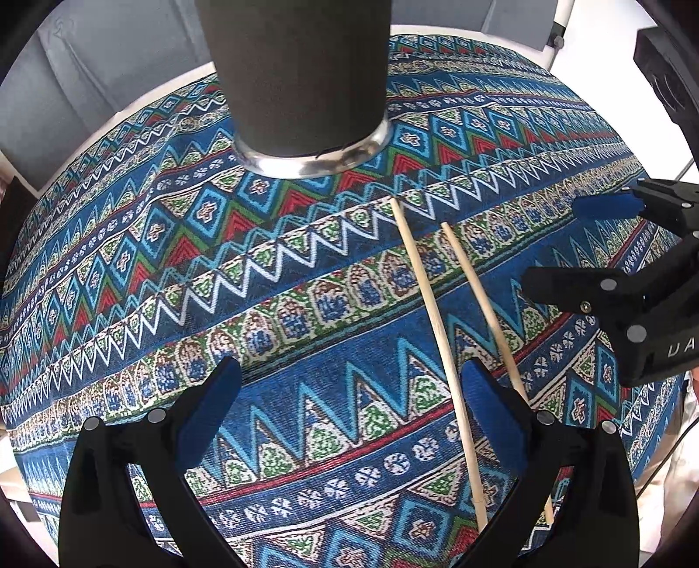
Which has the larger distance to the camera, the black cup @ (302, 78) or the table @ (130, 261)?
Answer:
The table, it's more distant.
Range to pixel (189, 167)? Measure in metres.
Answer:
0.164 metres from the camera.
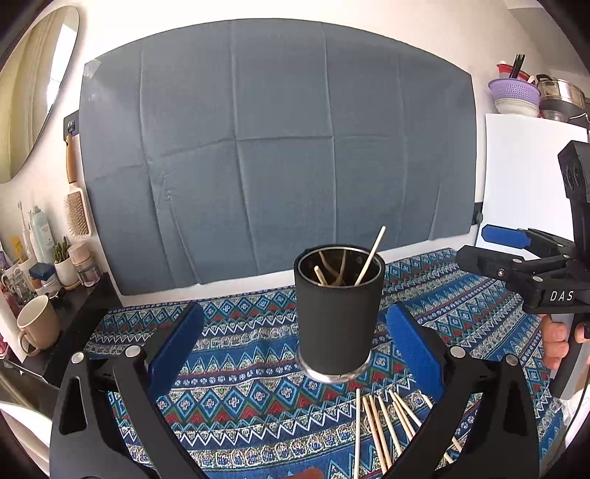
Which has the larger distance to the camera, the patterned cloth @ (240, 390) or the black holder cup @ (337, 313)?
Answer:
The patterned cloth, it's more distant.
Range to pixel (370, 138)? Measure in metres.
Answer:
0.474 metres from the camera.
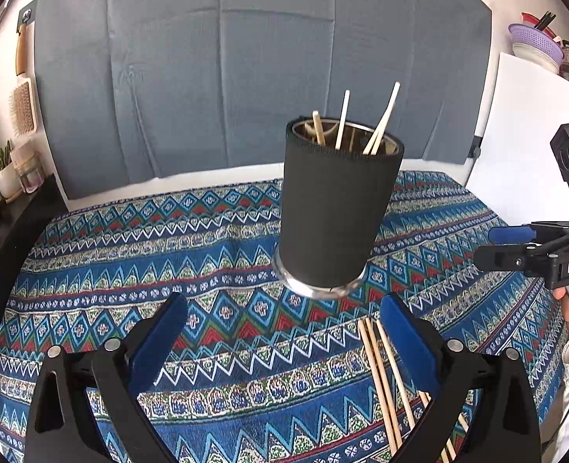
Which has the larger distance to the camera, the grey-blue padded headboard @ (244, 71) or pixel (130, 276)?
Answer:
The grey-blue padded headboard @ (244, 71), it's more distant.
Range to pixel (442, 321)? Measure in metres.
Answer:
0.227 metres from the camera.
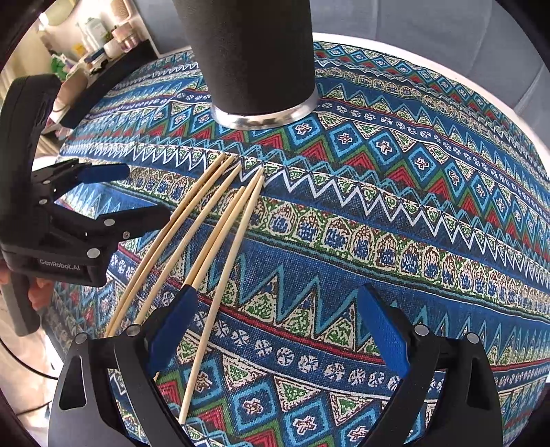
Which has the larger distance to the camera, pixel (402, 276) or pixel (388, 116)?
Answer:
Pixel (388, 116), it's more distant.
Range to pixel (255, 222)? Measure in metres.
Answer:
0.141 metres from the camera.
